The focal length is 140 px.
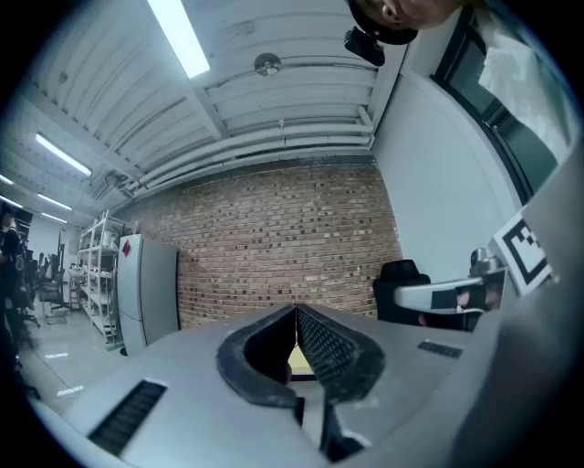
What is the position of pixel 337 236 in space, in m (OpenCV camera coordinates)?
(0.453, 0.022, 1.361)

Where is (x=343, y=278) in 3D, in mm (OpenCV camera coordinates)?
(496, 434, 1260)

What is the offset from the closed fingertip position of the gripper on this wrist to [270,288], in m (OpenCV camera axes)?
(-0.233, 0.492, 1.200)

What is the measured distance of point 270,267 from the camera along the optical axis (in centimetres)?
135.9

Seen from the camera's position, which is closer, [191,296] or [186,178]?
[191,296]

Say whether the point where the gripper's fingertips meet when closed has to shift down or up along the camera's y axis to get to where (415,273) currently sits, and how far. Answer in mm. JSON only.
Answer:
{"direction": "down", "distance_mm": 283}

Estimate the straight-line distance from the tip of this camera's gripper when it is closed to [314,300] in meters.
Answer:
1.291

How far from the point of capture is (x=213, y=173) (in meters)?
1.749

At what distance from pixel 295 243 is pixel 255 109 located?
5.341 feet

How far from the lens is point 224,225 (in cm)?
152.2

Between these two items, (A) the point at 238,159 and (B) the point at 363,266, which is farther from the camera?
(A) the point at 238,159

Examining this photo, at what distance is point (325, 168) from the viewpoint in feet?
5.121

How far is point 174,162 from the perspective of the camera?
1.325 meters

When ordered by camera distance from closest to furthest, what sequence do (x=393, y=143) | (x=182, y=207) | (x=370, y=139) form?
(x=393, y=143)
(x=370, y=139)
(x=182, y=207)

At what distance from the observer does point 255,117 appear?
4.402 feet

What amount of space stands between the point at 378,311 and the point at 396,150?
1.632 meters

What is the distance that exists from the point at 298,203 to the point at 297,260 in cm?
62.5

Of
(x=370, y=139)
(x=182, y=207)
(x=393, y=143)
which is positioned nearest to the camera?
(x=393, y=143)

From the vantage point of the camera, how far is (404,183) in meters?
1.105

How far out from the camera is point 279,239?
4.639 feet

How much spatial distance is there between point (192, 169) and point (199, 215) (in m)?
0.679

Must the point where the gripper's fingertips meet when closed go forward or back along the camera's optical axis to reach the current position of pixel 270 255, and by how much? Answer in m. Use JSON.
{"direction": "forward", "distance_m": 1.277}

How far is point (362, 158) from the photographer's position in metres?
1.548

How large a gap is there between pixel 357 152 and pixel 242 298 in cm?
223.7

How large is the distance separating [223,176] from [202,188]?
36.2 centimetres

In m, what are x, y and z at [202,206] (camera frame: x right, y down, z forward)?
(-1.222, -0.377, 1.626)

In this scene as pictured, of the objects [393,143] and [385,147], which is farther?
[385,147]
